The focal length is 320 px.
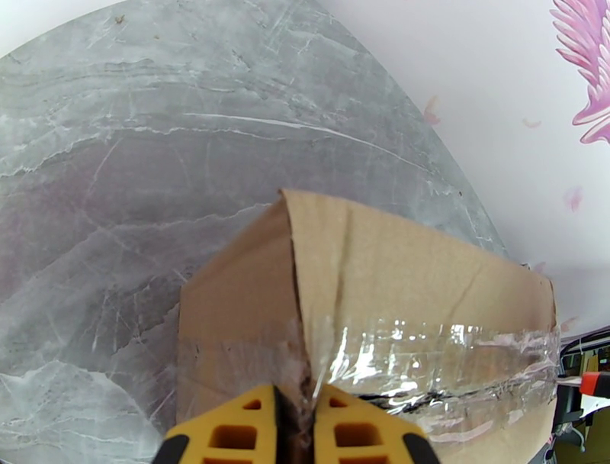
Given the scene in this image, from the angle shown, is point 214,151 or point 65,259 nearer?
point 65,259

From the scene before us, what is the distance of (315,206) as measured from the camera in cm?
8.7

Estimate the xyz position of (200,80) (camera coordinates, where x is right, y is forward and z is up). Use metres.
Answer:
(-0.095, 0.275, 0.155)

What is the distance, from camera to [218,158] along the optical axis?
26.2 centimetres

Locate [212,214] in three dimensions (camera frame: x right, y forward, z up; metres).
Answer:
(-0.067, 0.246, 0.019)

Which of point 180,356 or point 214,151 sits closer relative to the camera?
point 180,356

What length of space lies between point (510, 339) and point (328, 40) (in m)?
0.442

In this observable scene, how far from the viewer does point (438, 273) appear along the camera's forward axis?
0.111 m

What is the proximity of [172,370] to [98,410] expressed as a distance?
66 millimetres

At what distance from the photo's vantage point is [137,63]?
0.802 feet

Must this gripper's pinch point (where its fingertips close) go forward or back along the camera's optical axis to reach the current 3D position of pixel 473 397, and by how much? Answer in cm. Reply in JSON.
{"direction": "forward", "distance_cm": 2.8}

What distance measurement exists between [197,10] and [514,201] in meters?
0.614

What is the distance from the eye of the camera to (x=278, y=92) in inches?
12.56

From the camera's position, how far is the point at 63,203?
0.611 ft

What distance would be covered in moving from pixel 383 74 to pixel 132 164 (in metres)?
0.404

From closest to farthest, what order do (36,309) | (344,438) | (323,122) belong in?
(344,438)
(36,309)
(323,122)

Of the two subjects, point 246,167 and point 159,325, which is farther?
point 246,167

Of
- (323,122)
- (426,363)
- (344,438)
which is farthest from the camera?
(323,122)

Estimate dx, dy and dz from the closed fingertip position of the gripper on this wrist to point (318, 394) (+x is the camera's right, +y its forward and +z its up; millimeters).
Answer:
(3, -19, 11)

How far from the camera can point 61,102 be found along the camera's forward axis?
197 millimetres

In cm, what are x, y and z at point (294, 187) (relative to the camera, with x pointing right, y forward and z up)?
(-0.3, 29.3, 4.7)

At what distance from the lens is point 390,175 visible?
0.369m

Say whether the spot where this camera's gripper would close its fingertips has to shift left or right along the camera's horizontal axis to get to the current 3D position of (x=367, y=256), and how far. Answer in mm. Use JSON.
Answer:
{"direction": "right", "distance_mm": 18}

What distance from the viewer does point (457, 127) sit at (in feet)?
1.645

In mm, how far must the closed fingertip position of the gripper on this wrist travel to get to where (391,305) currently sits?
39

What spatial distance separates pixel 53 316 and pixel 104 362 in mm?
49

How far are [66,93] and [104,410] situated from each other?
0.261 metres
